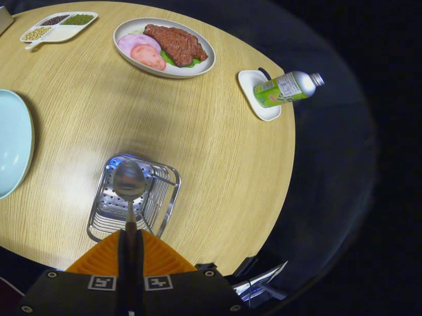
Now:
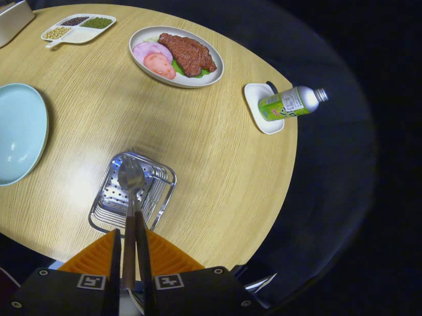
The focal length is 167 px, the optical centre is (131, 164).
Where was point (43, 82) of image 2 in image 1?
[25, 86]
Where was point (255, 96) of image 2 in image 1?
[249, 83]
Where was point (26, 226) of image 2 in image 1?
[26, 238]
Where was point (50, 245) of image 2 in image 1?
[53, 256]
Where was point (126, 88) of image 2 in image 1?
[115, 84]
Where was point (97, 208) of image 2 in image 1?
[96, 215]
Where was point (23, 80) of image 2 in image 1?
[4, 85]
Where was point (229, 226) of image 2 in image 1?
[236, 219]
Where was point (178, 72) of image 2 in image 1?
[168, 63]
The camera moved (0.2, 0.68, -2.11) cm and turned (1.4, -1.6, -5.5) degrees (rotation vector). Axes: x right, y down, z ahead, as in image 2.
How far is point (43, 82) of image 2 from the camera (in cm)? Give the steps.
Same point in image 1: (25, 86)
Lens distortion: too large to triangulate
Estimated depth ≈ 25.8 cm
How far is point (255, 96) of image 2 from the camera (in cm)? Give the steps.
Same point in image 1: (249, 83)
Lens distortion: too large to triangulate
Estimated depth ≈ 28.5 cm
